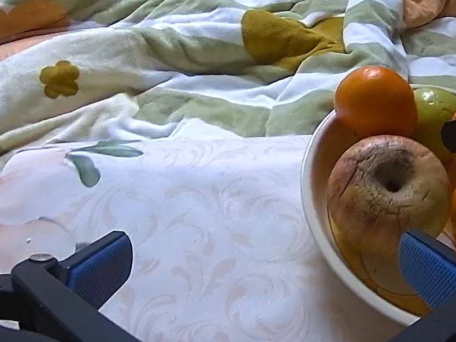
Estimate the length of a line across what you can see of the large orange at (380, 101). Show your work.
True span ≈ 5.1 cm
Edges: (334, 103), (414, 100)
Span in pixels = √((414 − 334)² + (103 − 100)²) = 80 px
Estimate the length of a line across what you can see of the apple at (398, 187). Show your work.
True span ≈ 6.8 cm
Edges: (331, 221), (442, 166)
Span in pixels = √((442 − 331)² + (221 − 166)²) = 124 px
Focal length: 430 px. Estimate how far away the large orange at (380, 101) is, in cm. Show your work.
Depth = focal length × true span ÷ span in pixels = 430 × 5.1 ÷ 80 = 27.4 cm
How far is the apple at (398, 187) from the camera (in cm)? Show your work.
Depth = focal length × true span ÷ span in pixels = 430 × 6.8 ÷ 124 = 23.6 cm
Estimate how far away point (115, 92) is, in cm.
61.8
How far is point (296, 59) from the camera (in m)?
0.643
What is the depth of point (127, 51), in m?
0.633
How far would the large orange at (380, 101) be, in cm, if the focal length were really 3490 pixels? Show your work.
Depth = focal length × true span ÷ span in pixels = 3490 × 5.1 ÷ 80 = 222.5 cm
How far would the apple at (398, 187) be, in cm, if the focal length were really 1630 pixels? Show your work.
Depth = focal length × true span ÷ span in pixels = 1630 × 6.8 ÷ 124 = 89.4 cm
